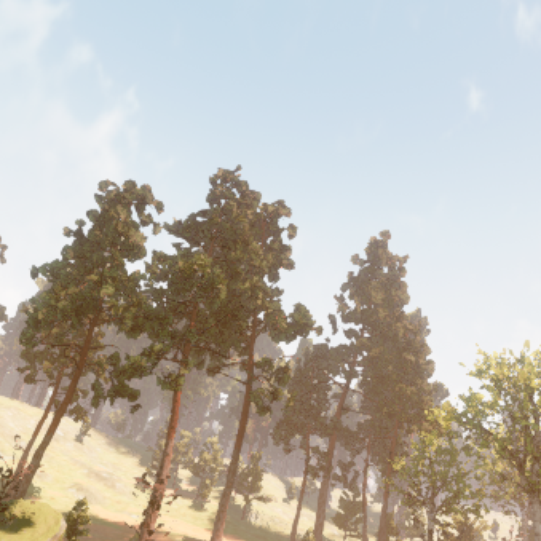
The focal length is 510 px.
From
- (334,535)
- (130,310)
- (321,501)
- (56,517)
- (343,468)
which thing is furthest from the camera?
(334,535)

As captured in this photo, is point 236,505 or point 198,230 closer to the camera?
point 198,230

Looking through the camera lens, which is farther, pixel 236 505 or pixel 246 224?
pixel 236 505

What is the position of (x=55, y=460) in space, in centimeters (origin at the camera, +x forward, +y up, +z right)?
(7016, -2550, -2837)

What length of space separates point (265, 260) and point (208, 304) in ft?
23.2

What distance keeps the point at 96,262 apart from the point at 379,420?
40.1 metres

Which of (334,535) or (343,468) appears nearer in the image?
(343,468)

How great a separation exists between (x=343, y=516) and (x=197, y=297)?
3735 cm

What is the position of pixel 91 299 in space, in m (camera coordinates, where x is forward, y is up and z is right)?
(42.04, -2.39, -14.06)

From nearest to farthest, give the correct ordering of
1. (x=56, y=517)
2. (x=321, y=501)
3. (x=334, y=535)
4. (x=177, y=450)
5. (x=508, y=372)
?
(x=56, y=517) → (x=508, y=372) → (x=321, y=501) → (x=334, y=535) → (x=177, y=450)

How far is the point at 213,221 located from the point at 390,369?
2834 centimetres

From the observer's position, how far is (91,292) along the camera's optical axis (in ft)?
134

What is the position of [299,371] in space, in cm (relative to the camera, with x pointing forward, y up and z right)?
(6615, -1323, 401)

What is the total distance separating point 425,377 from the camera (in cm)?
6237

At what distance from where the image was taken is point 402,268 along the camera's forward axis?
70.5 metres

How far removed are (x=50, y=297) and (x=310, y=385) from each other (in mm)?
34994

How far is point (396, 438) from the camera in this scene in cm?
5721

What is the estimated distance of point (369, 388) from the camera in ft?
208

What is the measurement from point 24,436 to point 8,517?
166 ft

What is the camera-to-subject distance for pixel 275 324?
5039cm

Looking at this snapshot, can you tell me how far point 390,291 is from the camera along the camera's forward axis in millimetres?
66932

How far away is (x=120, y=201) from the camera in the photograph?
47703 mm

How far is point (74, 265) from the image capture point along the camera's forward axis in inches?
1788
